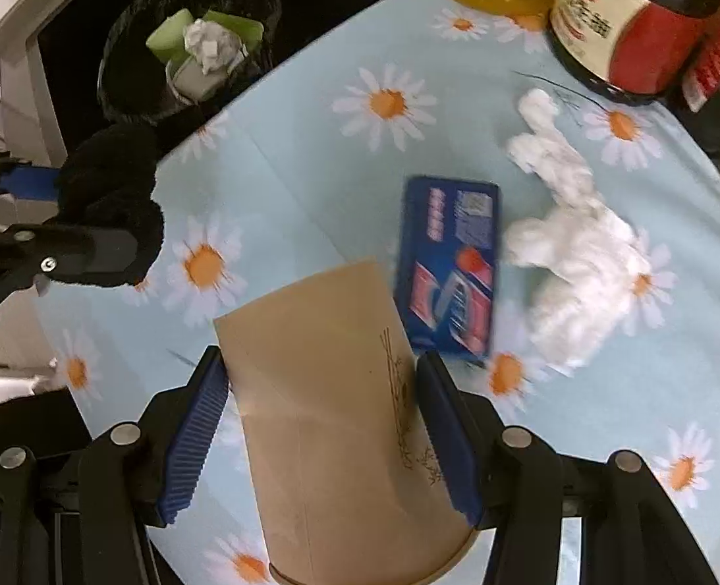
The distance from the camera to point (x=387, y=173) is 229 millimetres.
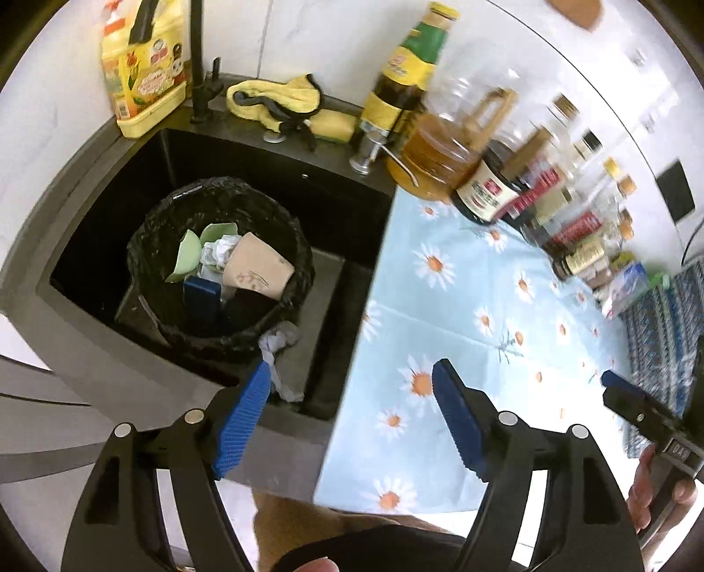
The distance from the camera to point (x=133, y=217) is 333 millimetres.
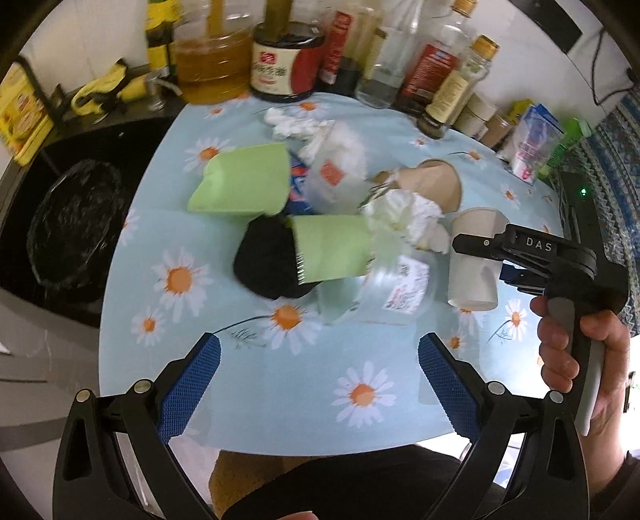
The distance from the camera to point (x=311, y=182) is 206 millimetres.
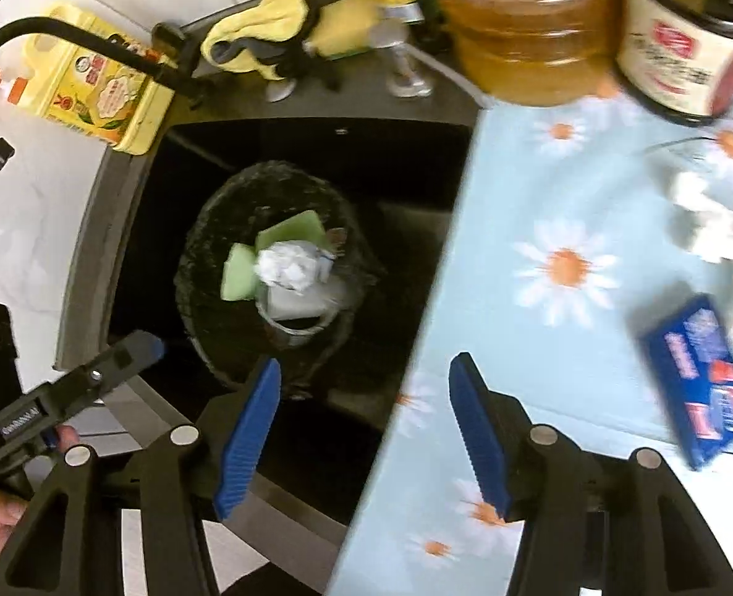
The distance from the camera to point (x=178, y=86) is 352 millimetres.
